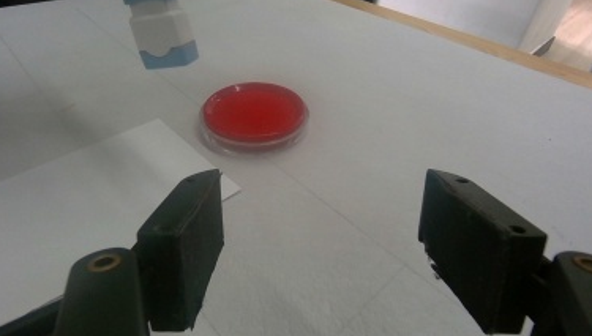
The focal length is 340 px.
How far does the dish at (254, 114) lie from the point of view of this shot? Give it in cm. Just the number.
25.2
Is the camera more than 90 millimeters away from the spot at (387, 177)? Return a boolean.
True
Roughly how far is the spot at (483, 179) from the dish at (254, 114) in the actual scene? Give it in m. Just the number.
0.163
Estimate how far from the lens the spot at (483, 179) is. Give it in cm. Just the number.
22.8
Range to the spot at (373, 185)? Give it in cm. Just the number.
21.9
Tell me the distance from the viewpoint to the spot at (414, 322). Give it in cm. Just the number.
15.4
